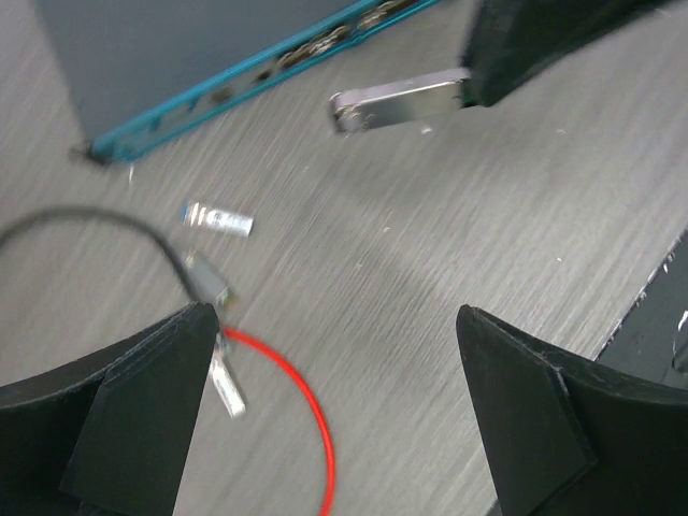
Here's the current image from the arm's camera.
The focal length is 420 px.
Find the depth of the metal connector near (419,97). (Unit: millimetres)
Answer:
~152 mm
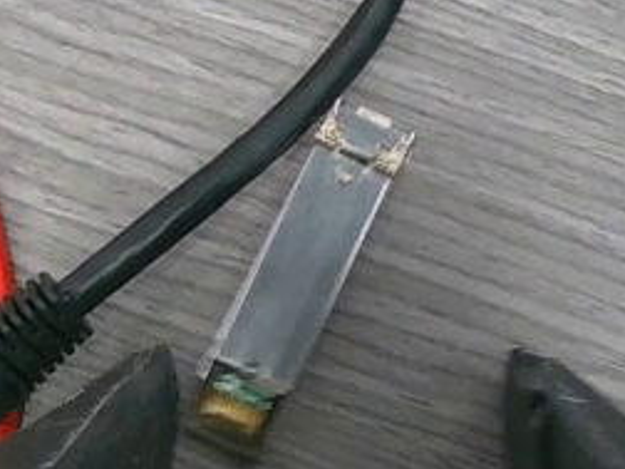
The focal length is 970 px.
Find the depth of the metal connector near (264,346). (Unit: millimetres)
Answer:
~151 mm
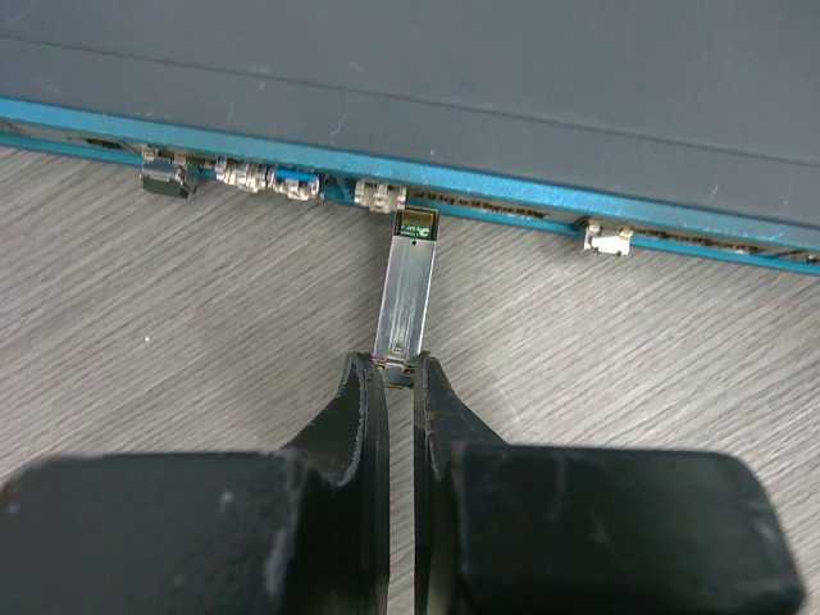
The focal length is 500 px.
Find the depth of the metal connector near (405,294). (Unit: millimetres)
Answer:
~152 mm
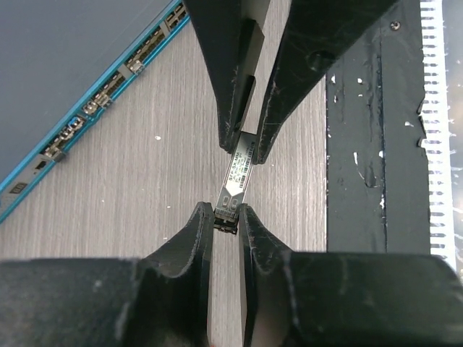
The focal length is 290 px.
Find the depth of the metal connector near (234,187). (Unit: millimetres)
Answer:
~152 mm
